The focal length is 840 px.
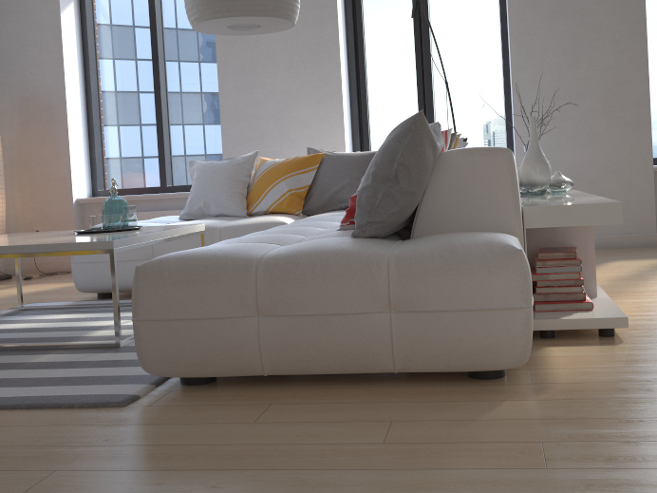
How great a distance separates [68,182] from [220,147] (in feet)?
4.18

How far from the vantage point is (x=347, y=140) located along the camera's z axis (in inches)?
261

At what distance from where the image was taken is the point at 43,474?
6.58ft

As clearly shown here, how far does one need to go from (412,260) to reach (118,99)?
5.43 m

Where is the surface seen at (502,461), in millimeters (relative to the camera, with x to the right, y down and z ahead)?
(385, 473, 1871)

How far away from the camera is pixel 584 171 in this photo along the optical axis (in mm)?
6214

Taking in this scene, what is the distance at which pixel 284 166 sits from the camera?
17.9ft

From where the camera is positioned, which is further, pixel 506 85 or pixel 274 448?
pixel 506 85

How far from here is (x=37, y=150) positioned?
7.04 metres

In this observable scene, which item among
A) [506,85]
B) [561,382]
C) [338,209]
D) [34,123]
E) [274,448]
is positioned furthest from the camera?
[34,123]

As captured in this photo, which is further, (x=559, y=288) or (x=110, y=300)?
(x=110, y=300)

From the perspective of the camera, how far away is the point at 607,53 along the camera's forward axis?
6.10 m

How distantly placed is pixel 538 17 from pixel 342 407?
4.62m

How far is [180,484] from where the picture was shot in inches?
73.7

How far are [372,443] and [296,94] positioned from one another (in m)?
4.83

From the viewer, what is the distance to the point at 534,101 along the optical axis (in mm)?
6238

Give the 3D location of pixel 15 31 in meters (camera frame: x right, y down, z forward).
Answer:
(-2.58, -1.77, 6.99)

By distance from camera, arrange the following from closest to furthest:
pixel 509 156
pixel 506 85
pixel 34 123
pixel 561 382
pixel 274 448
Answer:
pixel 274 448
pixel 561 382
pixel 509 156
pixel 506 85
pixel 34 123

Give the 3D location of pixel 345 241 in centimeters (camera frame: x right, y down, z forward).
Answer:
(5, -2, 273)

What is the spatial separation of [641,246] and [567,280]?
126 inches

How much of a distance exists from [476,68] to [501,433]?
512 centimetres

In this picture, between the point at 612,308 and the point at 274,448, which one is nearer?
the point at 274,448

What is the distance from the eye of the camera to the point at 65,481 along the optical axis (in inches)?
76.7
